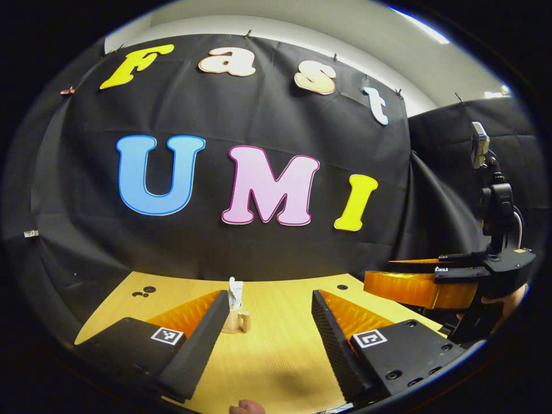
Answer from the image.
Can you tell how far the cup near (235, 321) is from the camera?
43.2 cm.

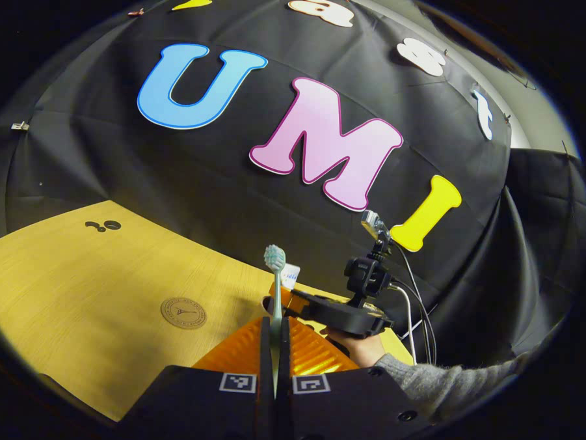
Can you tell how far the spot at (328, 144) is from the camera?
50.2 cm.

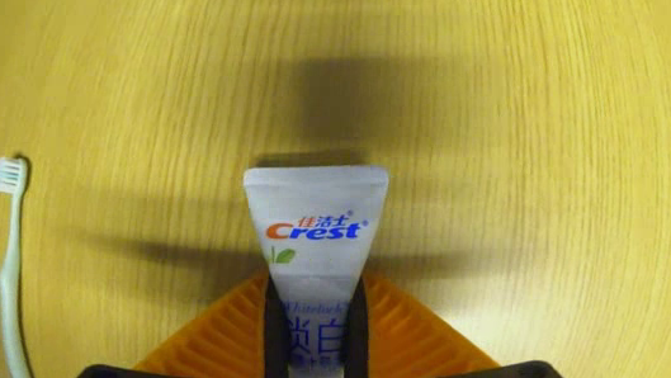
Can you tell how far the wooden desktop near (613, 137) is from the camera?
16.1 cm.

